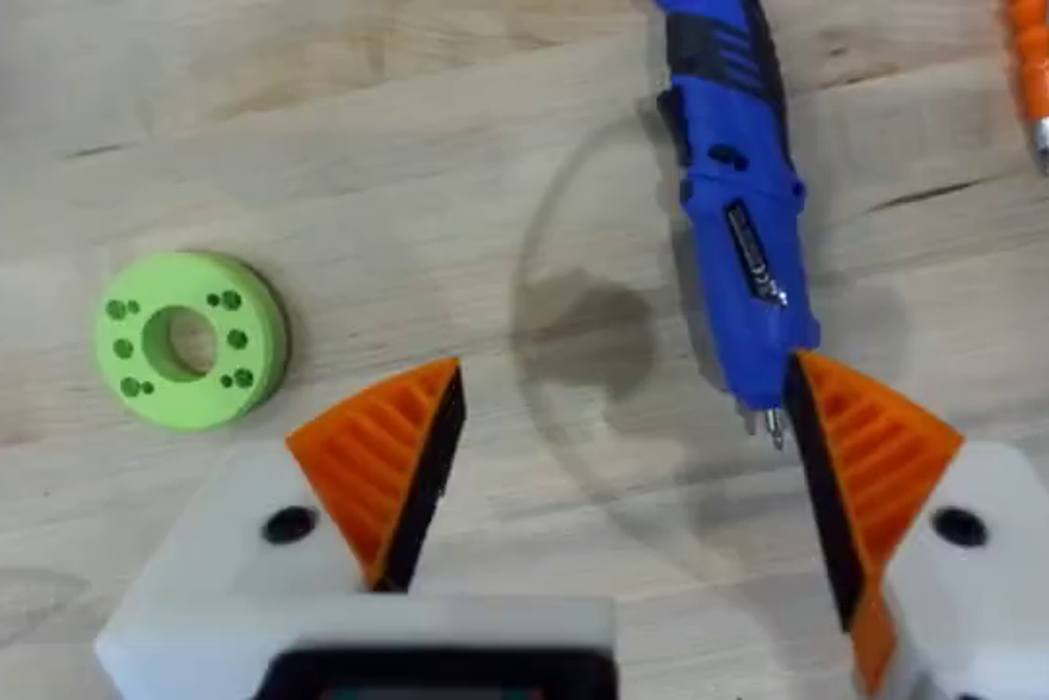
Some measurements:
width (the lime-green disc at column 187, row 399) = 9.1 cm
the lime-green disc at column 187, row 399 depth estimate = 35.3 cm
